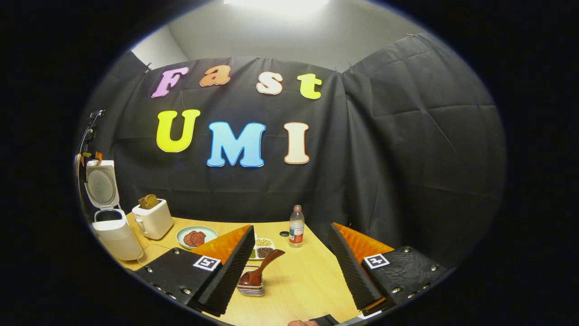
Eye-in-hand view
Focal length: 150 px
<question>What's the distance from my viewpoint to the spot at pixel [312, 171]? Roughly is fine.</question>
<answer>About 97 cm.</answer>
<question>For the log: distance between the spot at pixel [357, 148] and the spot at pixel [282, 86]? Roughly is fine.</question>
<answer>About 74 cm.</answer>
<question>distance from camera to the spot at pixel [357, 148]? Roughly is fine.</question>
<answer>About 83 cm.</answer>
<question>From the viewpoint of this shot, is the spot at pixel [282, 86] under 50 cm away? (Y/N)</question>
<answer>N.</answer>
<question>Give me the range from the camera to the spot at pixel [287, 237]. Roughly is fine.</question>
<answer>About 61 cm.</answer>
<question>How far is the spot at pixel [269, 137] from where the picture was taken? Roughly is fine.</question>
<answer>About 90 cm.</answer>
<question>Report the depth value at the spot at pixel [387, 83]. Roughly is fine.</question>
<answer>About 65 cm.</answer>
